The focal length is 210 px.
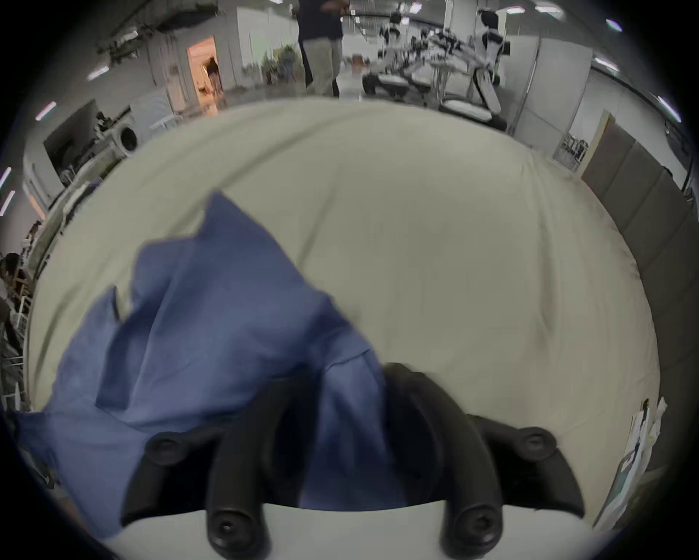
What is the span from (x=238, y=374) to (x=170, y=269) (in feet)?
0.294

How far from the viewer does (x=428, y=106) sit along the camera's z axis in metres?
2.242

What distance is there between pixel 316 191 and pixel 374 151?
0.118 meters

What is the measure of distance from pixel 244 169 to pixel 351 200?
151mm

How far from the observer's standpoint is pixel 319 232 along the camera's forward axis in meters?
0.152

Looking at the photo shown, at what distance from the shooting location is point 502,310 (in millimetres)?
121

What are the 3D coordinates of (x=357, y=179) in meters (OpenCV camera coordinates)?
(0.009, -0.102, 0.195)

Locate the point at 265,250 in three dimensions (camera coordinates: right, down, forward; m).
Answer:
(-0.052, -0.019, 0.123)

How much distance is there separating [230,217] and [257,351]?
108mm

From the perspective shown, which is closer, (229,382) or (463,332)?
(229,382)

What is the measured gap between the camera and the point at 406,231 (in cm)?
15.6

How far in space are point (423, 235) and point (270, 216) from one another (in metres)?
0.126

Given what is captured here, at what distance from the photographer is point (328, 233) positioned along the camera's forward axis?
15.2 cm

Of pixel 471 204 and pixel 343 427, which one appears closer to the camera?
pixel 343 427

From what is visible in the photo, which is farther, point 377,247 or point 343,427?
point 377,247

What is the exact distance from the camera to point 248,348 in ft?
0.298

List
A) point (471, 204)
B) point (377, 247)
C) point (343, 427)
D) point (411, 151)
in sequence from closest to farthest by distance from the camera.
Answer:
point (343, 427), point (377, 247), point (471, 204), point (411, 151)

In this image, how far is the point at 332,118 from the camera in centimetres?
32.3

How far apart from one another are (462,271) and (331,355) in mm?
110

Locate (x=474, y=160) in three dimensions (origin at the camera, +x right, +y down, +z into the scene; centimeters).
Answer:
(19.9, -19.0, 25.3)

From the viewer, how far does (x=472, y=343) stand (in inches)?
4.28

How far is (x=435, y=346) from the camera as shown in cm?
10.8

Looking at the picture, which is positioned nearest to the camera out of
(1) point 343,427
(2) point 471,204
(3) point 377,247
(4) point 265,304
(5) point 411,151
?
(1) point 343,427
